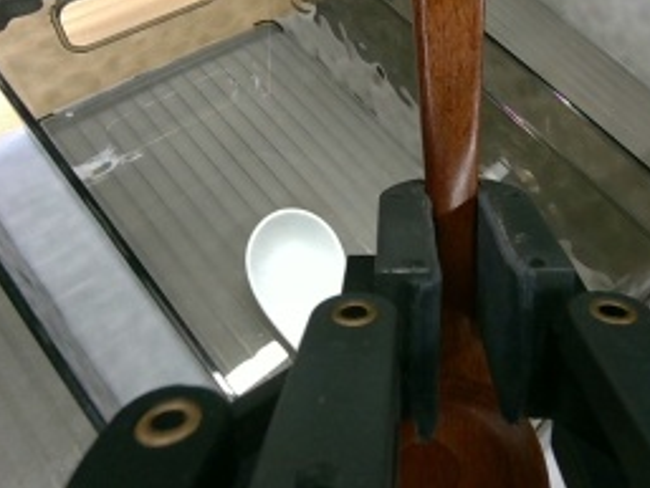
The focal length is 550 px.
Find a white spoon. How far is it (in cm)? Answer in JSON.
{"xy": [294, 254], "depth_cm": 24.0}
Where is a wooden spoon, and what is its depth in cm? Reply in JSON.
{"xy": [481, 453], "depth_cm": 8.8}
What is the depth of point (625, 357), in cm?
6.0
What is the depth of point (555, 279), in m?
0.073
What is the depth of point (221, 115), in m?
0.297
